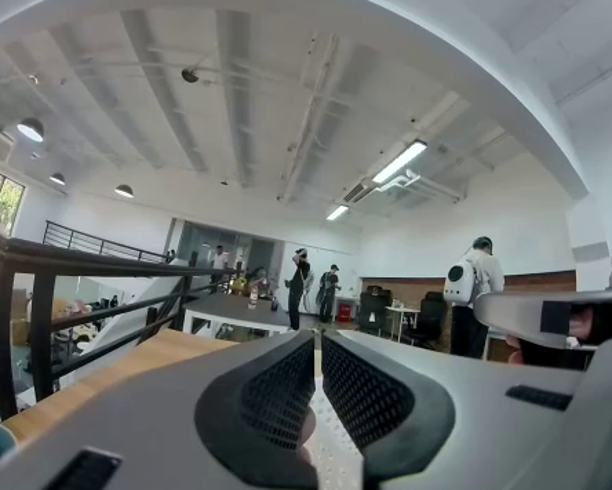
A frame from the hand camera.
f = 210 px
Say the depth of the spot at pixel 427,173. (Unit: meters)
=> 3.36 m
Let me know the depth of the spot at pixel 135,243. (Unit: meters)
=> 5.47 m
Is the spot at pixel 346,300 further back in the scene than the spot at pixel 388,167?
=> Yes
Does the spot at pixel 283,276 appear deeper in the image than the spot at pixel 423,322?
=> Yes
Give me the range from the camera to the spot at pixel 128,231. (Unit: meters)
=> 5.43 m
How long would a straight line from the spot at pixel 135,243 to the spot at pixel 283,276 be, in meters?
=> 4.70 m
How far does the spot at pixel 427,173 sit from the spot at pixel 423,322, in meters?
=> 2.87 m
